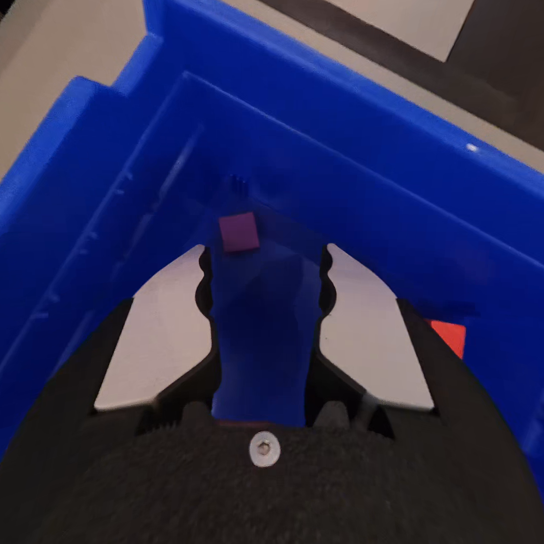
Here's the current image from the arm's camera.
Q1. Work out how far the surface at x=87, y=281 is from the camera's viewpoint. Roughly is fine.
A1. 10 centimetres

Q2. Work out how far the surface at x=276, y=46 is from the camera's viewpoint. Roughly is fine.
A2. 7 centimetres

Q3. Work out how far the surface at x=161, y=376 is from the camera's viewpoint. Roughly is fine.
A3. 7 centimetres

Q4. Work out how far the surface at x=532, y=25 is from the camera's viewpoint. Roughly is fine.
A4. 19 centimetres

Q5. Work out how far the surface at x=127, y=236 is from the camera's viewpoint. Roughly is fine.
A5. 11 centimetres

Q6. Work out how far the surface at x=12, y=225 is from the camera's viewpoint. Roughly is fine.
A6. 6 centimetres

